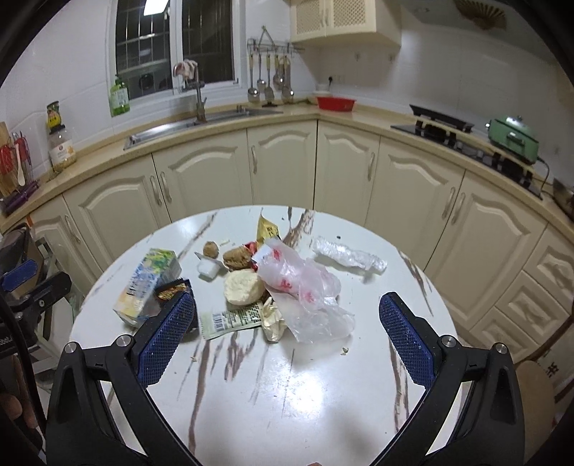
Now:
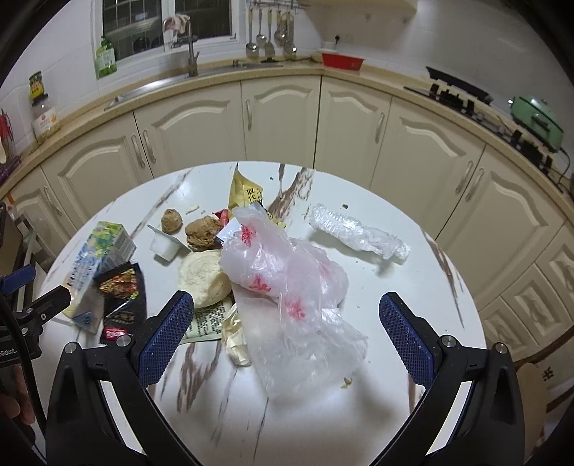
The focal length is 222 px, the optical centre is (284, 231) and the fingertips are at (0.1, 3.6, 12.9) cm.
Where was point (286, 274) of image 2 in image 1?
[301, 277]
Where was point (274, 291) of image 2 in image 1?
[294, 288]
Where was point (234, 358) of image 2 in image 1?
[268, 336]
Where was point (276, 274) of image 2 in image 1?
[295, 276]
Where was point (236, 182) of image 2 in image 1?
[260, 222]
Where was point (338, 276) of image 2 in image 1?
[333, 280]
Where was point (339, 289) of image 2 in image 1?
[335, 288]
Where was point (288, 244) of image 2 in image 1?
[301, 261]
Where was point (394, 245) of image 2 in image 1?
[373, 261]
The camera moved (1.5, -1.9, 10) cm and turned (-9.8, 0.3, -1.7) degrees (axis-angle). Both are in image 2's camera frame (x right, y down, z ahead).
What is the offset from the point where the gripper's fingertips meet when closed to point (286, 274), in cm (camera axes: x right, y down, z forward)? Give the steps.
In image 1: (301, 277)
Lens distortion: small
Without the rotation = (301, 277) rotated by (9.8, -0.3, 1.7) degrees = (299, 239)
Shift in y = 239 - 274 = -35 px
Pixels from centre = 239 - 231 = 8 px
Depth = (focal length * move down - pixels from centre * move ahead) / shift = (222 * (-1.9) - 8 * 10) / (-35) = (-421.8 - 80) / (-35) = -501.8 / (-35) = 14.3 cm
Right of the camera = (x - centre x) * depth / focal length = (286 - 284) * 14.3 / 222 = 0.1 cm
Down from the camera = (y - centre y) * depth / focal length = (274 - 231) * 14.3 / 222 = 2.8 cm
From the fingertips = (right, down, depth) - fingertips = (0.1, 2.8, 14.3) - (0.1, 3.6, 12.9) = (0.0, -0.8, 1.4) cm
Would closing now pinch that exact spot? no
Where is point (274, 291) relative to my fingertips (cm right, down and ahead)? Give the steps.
In image 1: (294, 288)
Lens distortion: small
Without the rotation = (294, 288) rotated by (9.8, -0.3, 1.7) degrees = (291, 249)
Shift in y = 249 - 291 = -42 px
Pixels from centre = 249 - 231 = 18 px
Depth = (focal length * move down - pixels from centre * move ahead) / shift = (222 * (-1.9) - 18 * 10) / (-42) = (-421.8 - 180) / (-42) = -601.8 / (-42) = 14.3 cm
Right of the camera = (x - centre x) * depth / focal length = (274 - 284) * 14.3 / 222 = -0.6 cm
Down from the camera = (y - centre y) * depth / focal length = (291 - 231) * 14.3 / 222 = 3.9 cm
From the fingertips = (right, down, depth) - fingertips = (-0.6, 3.9, 14.3) - (0.1, 3.6, 12.9) = (-0.7, 0.3, 1.4) cm
Would closing now pinch that exact spot? maybe
